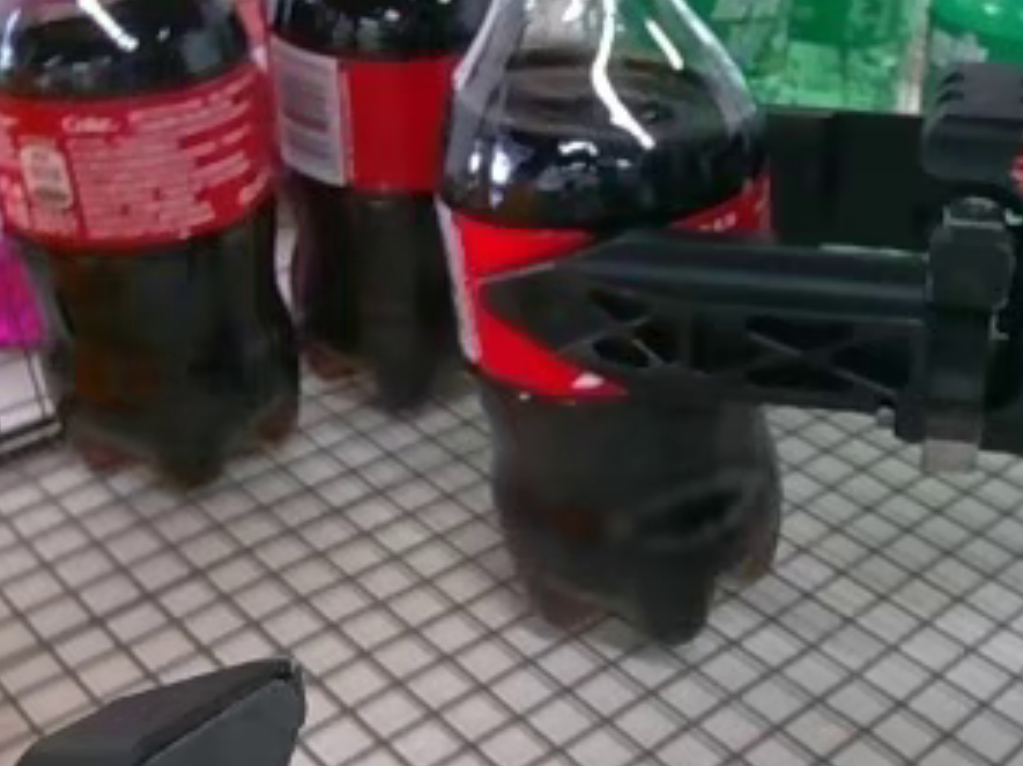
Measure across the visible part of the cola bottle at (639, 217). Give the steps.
Actual size ~ 5.8 cm
Endpoints: (449, 225), (765, 212)
Size in pixels = sqrt((765 - 449)**2 + (225 - 212)**2) = 316 px
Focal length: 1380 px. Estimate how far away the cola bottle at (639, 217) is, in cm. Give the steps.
Distance from the camera = focal length * actual size / size in pixels = 1380 * 5.8 / 316 = 25.3 cm
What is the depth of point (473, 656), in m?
0.298
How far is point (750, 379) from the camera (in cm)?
23.5
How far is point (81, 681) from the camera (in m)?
0.288
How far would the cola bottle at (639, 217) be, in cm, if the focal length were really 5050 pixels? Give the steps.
Distance from the camera = focal length * actual size / size in pixels = 5050 * 5.8 / 316 = 92.7 cm
